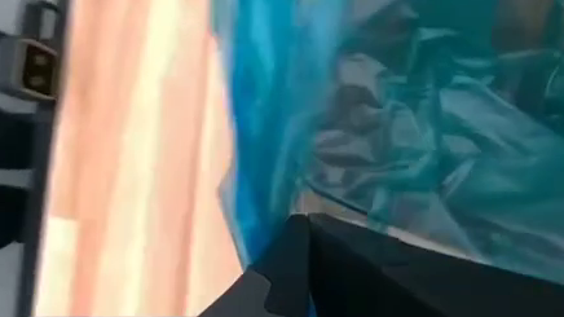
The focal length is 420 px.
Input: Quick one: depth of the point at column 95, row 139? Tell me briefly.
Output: From the viewpoint of this photo, the point at column 95, row 139 is 37.3 cm away.
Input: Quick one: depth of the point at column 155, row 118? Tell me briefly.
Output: From the viewpoint of this photo, the point at column 155, row 118 is 36.5 cm away.
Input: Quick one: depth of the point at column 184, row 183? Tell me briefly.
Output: From the viewpoint of this photo, the point at column 184, row 183 is 35.4 cm away.
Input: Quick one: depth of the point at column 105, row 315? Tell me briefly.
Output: From the viewpoint of this photo, the point at column 105, row 315 is 35.2 cm away.
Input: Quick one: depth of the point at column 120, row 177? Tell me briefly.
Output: From the viewpoint of this photo, the point at column 120, row 177 is 36.4 cm away.
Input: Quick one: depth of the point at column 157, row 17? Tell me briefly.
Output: From the viewpoint of this photo, the point at column 157, row 17 is 37.6 cm away.
